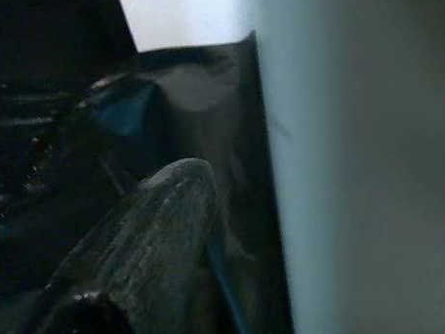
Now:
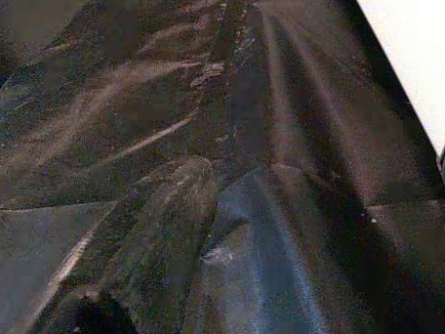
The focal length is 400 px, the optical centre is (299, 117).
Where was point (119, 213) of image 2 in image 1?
on the gripper
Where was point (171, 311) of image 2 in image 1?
on the gripper
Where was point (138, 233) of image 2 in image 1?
on the gripper
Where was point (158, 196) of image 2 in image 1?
on the gripper
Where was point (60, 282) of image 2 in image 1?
on the gripper
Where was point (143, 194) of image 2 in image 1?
on the gripper
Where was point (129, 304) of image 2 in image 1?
on the gripper
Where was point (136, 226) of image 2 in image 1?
on the gripper
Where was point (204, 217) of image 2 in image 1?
on the gripper
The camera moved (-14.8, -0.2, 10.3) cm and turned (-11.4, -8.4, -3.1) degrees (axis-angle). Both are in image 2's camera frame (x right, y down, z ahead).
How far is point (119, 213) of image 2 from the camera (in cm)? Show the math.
Same point in image 1: it moves with the camera, so can't triangulate
Depth by eye ≈ 7.1 cm
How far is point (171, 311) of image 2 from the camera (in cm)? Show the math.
Same point in image 1: it moves with the camera, so can't triangulate
Depth by eye ≈ 7.4 cm
